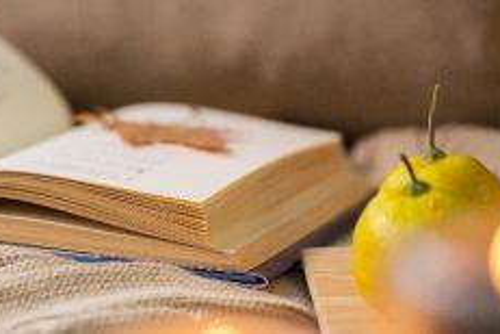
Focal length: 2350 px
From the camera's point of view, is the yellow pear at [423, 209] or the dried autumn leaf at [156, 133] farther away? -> The dried autumn leaf
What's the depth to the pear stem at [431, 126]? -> Around 77.1 cm
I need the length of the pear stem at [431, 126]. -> Around 2.5 cm
